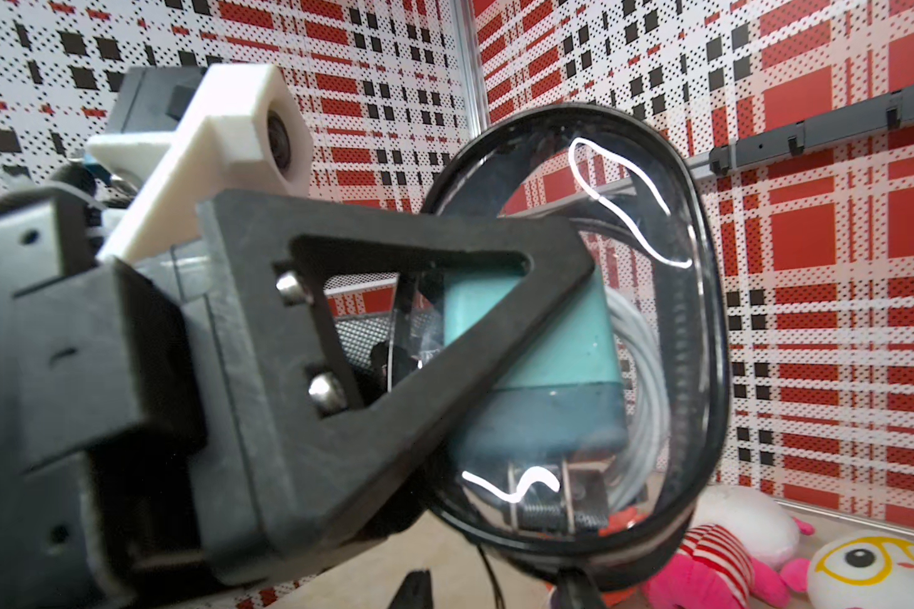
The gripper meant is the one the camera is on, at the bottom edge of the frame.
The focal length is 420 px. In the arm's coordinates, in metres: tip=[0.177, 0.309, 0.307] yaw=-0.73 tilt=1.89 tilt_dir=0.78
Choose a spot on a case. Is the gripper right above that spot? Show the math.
Case: at (600, 158)
Going straight down, the gripper lands at: (492, 604)
Error right in the image ≈ 0.045 m
Error up in the image ≈ 0.027 m
Image right, in the arm's axes = (cos(yaw), sin(yaw)) = (cos(-0.73), sin(-0.73)) = (0.745, -0.667)
Image up, in the arm's axes = (-sin(yaw), cos(yaw)) = (0.667, 0.745)
Move = error right × image right + error up × image up = 0.045 × (0.745, -0.667) + 0.027 × (0.667, 0.745) = (0.052, -0.010) m
Target = tip + move = (0.177, 0.309) + (0.052, -0.010) = (0.229, 0.299) m
Length of the move = √(0.052² + (-0.010)²) = 0.053 m
Lined up (within 0.02 m)? 0.053 ≥ 0.02, so no
